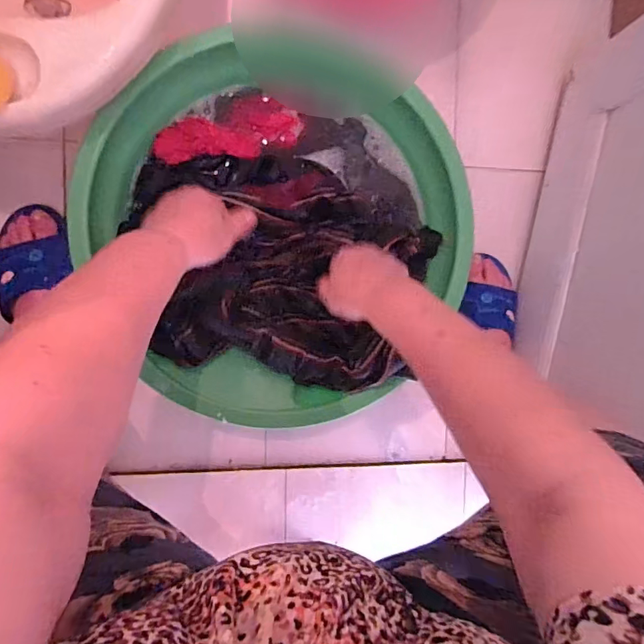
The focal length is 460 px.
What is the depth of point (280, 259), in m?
0.529
